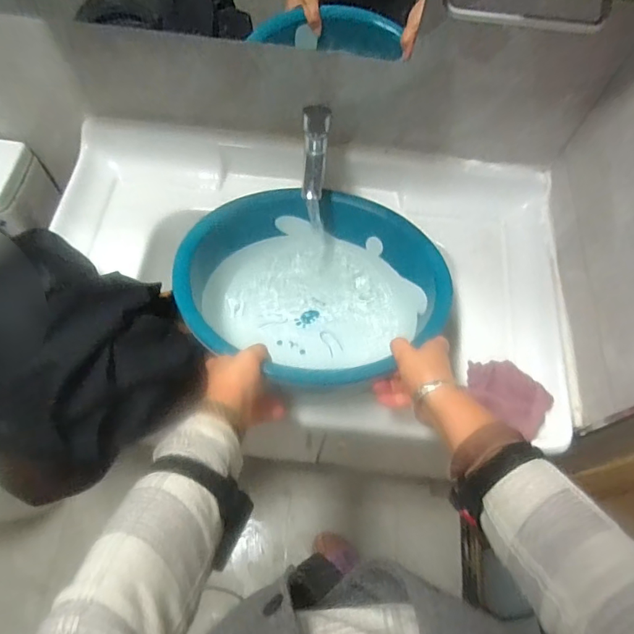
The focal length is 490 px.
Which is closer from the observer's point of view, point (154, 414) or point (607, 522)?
point (607, 522)

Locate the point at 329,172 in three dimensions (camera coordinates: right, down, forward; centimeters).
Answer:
(2.1, -25.0, 84.3)

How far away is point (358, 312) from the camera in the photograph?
31.03 inches

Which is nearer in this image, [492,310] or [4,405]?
[4,405]

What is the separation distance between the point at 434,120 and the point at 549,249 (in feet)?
0.93

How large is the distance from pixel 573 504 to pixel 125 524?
1.088ft

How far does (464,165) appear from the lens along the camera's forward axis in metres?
0.82

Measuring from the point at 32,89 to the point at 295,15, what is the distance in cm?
45.8

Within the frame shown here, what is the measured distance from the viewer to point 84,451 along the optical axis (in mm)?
542

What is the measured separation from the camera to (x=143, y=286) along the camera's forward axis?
0.65 metres

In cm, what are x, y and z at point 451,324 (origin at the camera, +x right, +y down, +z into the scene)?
(21.3, 1.1, 76.8)

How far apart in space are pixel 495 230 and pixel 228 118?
1.573 ft

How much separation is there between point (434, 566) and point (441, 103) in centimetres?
112.4

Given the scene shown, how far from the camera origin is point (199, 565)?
0.35 meters

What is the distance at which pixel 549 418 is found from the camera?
26.41 inches

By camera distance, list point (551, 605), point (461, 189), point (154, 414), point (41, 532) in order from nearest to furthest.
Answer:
point (551, 605), point (154, 414), point (461, 189), point (41, 532)

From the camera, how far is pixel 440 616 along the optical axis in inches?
9.58

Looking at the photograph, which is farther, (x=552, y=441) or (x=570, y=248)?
(x=570, y=248)

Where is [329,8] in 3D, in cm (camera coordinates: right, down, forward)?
(2.2, -53.5, 84.4)

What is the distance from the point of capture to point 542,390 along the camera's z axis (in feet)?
2.24

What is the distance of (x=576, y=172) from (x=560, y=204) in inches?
2.29

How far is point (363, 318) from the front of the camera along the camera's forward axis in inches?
30.76

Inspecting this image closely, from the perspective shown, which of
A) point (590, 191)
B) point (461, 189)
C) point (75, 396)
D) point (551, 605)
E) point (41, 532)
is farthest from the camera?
point (41, 532)
